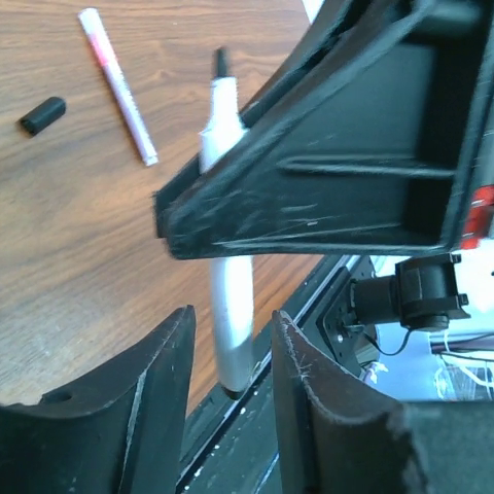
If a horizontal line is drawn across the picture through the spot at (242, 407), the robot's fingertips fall above it.
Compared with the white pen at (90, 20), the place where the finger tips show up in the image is lower.
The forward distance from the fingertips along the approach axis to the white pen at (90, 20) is 0.244 metres.
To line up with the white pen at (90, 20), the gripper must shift left.
